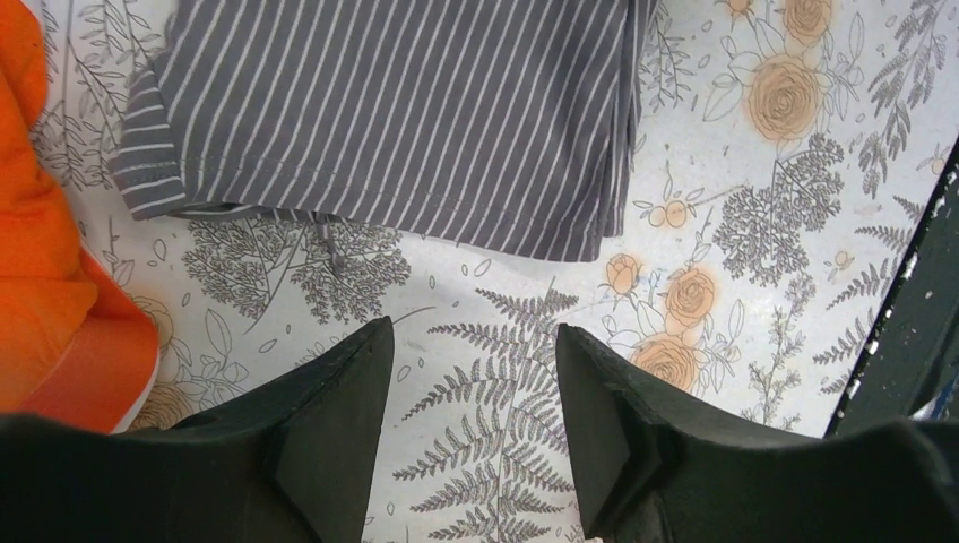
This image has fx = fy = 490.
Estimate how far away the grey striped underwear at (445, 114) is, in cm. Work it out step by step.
True span ≈ 20.8 cm
Edges: (131, 83), (634, 133)
Span in the image = √((634 − 131)² + (133 − 83)²) = 505 px
Depth = focal length × true span / span in the image = 490 × 20.8 / 505 = 20.2 cm
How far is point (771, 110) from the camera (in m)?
0.235
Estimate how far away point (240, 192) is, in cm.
19.6
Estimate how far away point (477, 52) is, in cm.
20.5
